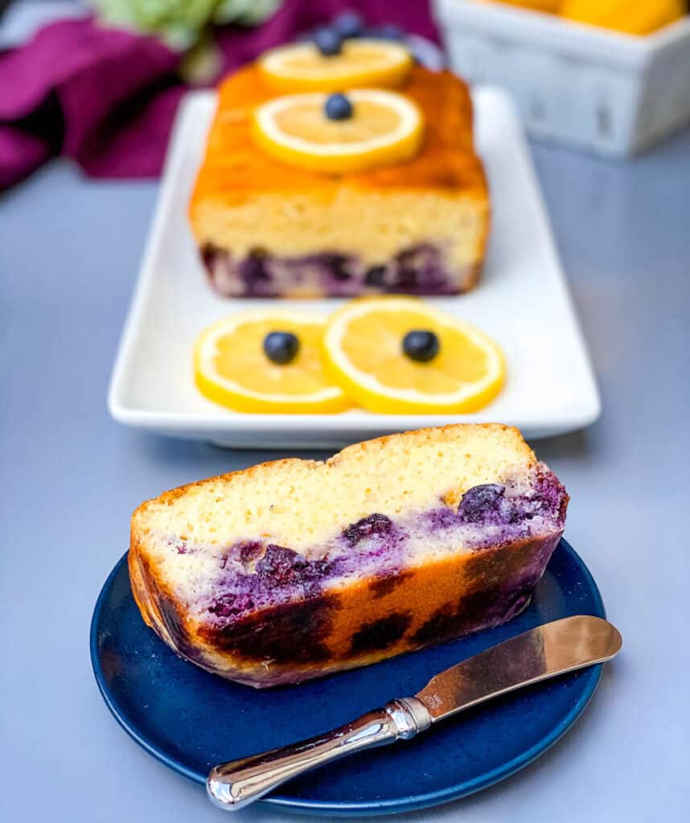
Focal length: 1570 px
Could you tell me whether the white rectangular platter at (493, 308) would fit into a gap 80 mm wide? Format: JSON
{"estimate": false}

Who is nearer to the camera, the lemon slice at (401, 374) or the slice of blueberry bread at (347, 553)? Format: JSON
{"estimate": "slice of blueberry bread"}

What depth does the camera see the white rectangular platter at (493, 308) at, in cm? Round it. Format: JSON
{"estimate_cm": 66}

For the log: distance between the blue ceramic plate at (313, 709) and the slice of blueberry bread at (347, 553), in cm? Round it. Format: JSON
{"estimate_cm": 5}

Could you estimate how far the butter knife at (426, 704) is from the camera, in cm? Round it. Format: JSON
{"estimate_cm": 44}

